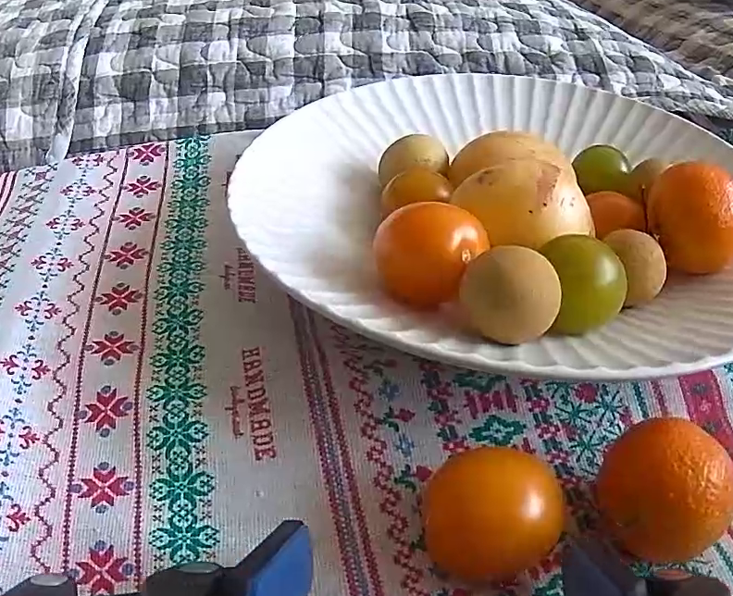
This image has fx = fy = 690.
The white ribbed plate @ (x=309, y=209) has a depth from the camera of 249 millimetres.
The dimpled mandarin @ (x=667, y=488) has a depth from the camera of 148 millimetres.
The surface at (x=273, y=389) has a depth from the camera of 209 millimetres.
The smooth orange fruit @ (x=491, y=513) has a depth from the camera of 152 millimetres.
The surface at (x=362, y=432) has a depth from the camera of 195 millimetres.
